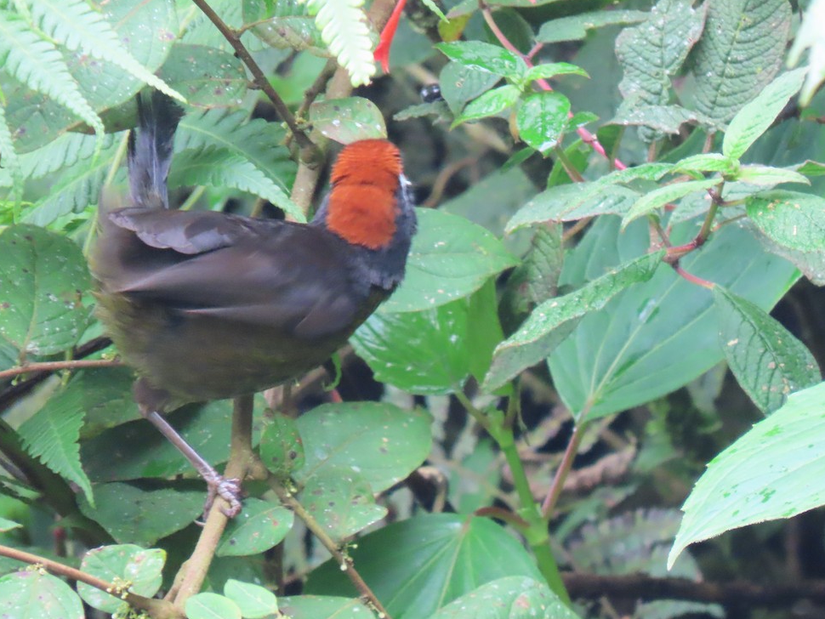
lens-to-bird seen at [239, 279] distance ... 50 centimetres
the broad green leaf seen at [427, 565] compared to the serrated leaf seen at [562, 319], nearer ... The serrated leaf
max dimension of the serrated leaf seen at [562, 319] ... 7 centimetres
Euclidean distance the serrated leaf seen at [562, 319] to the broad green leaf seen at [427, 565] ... 13 centimetres
